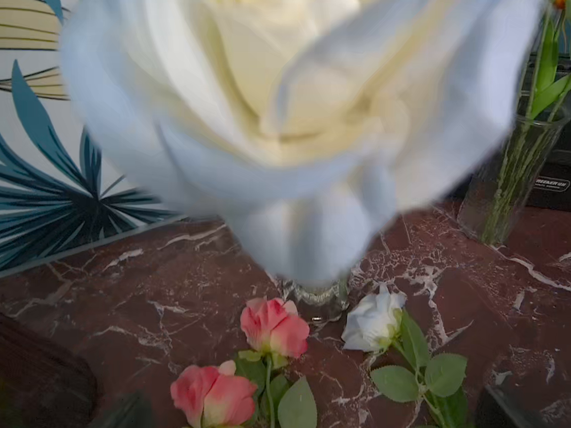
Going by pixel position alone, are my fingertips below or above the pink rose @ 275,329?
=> below
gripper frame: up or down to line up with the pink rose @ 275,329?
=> down
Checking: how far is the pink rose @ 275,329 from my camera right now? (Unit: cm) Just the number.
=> 37.7
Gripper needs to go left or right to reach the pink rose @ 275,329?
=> left
